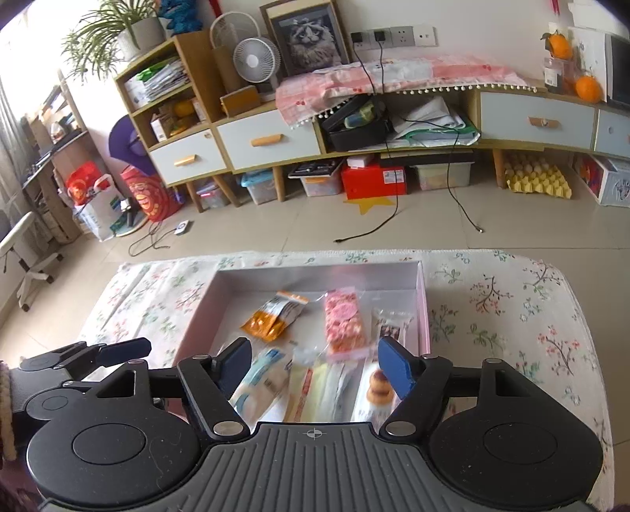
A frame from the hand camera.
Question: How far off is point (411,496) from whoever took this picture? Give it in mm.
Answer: 37 millimeters, roughly.

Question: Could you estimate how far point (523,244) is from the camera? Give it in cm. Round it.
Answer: Depth: 71 centimeters.

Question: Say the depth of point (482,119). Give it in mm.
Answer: It's roughly 717 millimeters from the lens.

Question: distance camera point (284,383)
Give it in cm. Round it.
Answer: It's about 26 centimeters away.

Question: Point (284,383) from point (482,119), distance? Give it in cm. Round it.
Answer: Looks like 92 centimeters.

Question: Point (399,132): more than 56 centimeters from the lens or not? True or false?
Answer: true

